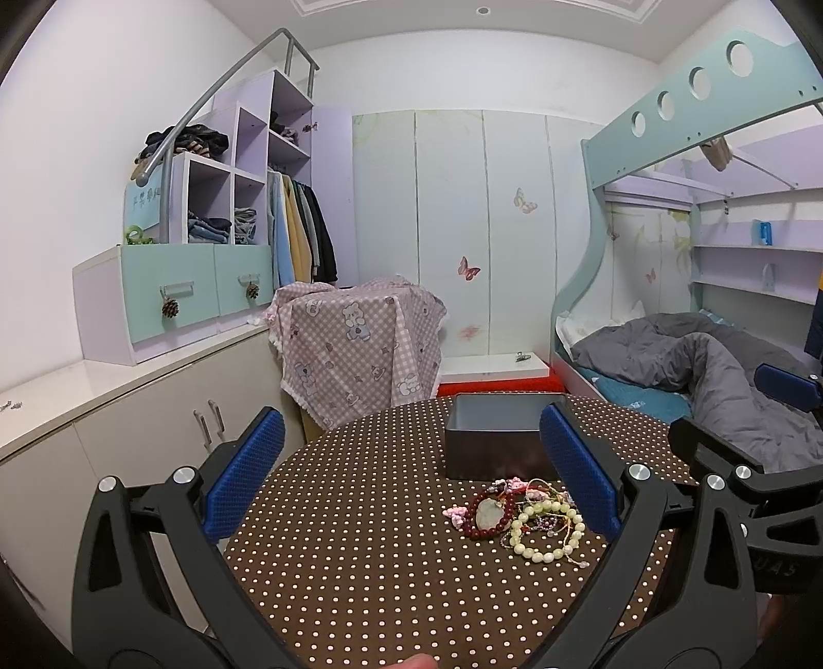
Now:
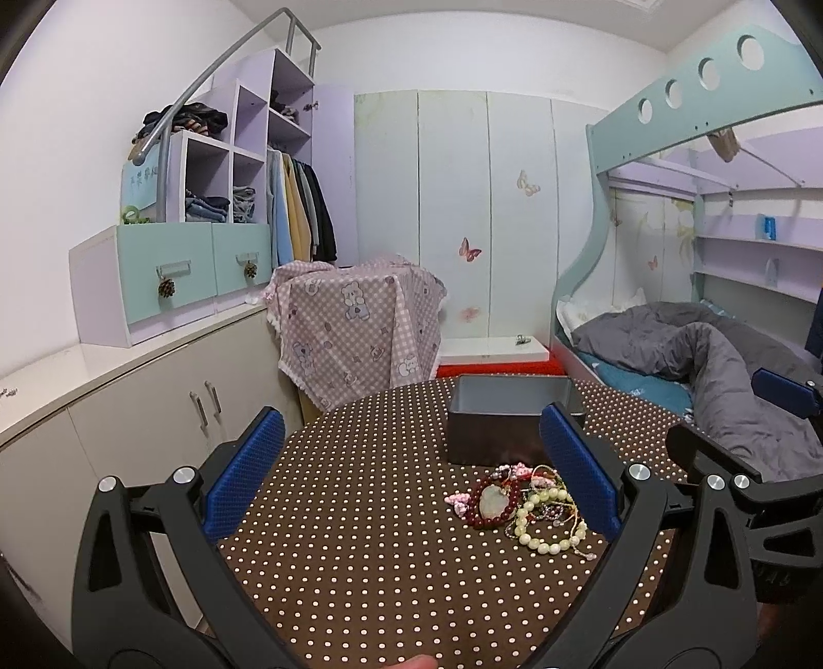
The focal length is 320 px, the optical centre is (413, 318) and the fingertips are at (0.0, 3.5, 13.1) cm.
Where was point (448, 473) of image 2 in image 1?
[446, 488]
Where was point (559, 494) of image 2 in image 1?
[553, 506]
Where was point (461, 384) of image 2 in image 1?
[458, 402]
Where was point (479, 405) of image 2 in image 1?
[475, 422]
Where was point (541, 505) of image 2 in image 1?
[535, 517]
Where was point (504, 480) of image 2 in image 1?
[500, 493]
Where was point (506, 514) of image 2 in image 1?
[501, 525]
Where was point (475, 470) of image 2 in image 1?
[472, 485]
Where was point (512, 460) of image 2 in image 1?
[508, 474]
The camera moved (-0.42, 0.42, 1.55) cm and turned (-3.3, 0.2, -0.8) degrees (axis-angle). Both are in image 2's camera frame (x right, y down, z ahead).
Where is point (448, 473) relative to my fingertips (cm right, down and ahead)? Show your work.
In image 1: (446, 488)
Lens distortion: too large to triangulate
Depth ≈ 29.8 cm
Right of the camera ≈ 3.6 cm
Down from the camera ≈ 15.8 cm
From the fingertips = (right, down, depth) − fingertips = (3.6, 15.8, 29.8) − (0.0, 3.5, 13.1) = (3.6, 12.3, 16.7) cm
If I closed now, would that point be between the fingertips? no
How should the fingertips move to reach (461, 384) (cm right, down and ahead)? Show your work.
In image 1: (458, 402)
Lens distortion: small
Without the rotation = (458, 402) rotated by (3.3, -0.2, 0.8) degrees = (455, 383)
Parallax in x = 455 − 461 = -6 px, too small to triangulate
Depth ≈ 36.1 cm
Right of the camera ≈ 5.5 cm
Down from the camera ≈ 7.6 cm
From the fingertips = (right, down, depth) − fingertips = (5.5, 7.6, 36.1) − (0.0, 3.5, 13.1) = (5.5, 4.1, 23.0) cm
If I closed now, would that point be between the fingertips? no
